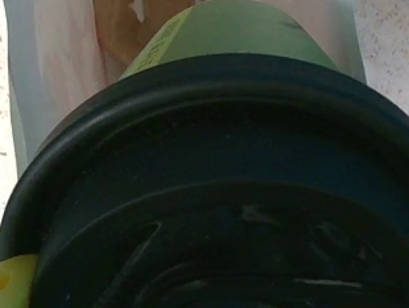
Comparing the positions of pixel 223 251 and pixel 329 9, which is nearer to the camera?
pixel 223 251

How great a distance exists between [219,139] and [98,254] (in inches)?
0.94

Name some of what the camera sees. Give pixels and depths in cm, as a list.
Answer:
- takeout coffee [243, 262]: 7.8 cm

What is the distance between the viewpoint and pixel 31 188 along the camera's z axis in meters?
0.09

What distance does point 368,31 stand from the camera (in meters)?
0.42

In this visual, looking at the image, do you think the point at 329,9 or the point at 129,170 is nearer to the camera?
the point at 129,170

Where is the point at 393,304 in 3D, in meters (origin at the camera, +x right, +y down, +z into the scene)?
(0.028, 0.022, 0.078)

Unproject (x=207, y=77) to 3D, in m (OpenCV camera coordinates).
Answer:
(0.001, -0.012, 0.079)

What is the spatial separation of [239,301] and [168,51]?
2.23 inches

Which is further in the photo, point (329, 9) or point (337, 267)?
point (329, 9)

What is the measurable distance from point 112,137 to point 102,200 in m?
0.01

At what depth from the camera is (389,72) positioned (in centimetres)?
42.1

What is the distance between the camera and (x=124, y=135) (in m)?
0.08

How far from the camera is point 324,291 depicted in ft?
0.26

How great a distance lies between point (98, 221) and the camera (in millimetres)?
73

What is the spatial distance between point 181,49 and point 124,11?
11.07 inches

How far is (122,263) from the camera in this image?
7.8cm

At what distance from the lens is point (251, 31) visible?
0.417 feet
